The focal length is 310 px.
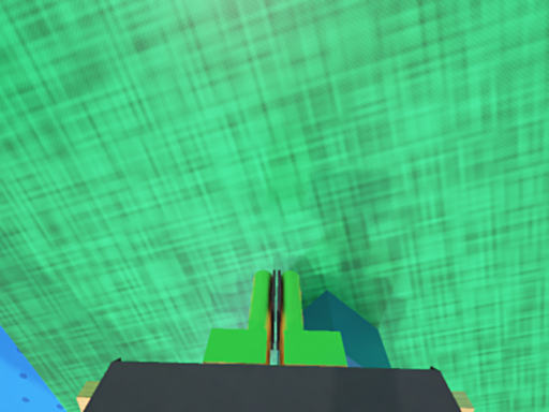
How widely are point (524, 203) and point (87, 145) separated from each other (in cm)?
22.0

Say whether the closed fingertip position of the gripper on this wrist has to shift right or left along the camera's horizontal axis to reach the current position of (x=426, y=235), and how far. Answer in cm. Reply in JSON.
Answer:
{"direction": "right", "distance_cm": 8.0}

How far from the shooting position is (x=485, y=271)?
0.173 meters

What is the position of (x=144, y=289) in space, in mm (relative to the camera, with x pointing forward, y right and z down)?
(187, -78, 50)

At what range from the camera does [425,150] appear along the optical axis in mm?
150

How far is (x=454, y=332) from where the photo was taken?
0.621ft

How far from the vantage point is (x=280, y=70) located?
0.139 m

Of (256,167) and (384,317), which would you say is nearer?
(256,167)

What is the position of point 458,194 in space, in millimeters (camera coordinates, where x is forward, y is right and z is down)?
(157, 92, -6)

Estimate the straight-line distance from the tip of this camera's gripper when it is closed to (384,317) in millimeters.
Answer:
85

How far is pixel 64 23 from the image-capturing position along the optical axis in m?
0.136

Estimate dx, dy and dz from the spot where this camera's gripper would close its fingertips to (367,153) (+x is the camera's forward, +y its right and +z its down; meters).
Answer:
(0.012, 0.044, -0.063)

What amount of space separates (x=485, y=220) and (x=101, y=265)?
21.2cm

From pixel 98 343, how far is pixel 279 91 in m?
0.195

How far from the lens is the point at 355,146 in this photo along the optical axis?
150mm

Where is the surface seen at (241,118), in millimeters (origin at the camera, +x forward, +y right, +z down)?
(148, -15, -41)

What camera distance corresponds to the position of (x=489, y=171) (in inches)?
5.98

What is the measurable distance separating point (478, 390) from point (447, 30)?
0.218 metres

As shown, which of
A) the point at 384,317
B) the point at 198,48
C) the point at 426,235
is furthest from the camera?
the point at 384,317

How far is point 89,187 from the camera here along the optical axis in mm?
164

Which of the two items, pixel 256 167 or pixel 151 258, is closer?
pixel 256 167

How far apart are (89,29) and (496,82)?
179 millimetres

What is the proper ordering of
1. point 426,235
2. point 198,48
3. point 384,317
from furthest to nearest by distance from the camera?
point 384,317
point 426,235
point 198,48

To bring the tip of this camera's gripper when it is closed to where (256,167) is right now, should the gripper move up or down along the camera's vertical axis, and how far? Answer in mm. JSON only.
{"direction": "up", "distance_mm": 57}

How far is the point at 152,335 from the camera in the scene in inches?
7.90
